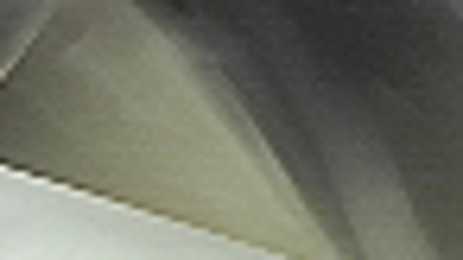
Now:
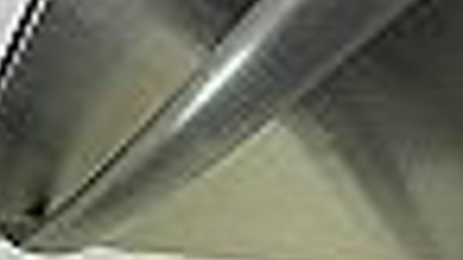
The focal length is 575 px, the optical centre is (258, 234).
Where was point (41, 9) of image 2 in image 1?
out of view
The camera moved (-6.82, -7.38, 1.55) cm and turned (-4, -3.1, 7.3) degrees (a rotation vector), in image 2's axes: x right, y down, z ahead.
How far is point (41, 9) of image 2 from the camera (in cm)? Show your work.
In image 1: out of view, so can't triangulate
Depth ≈ 21.4 cm
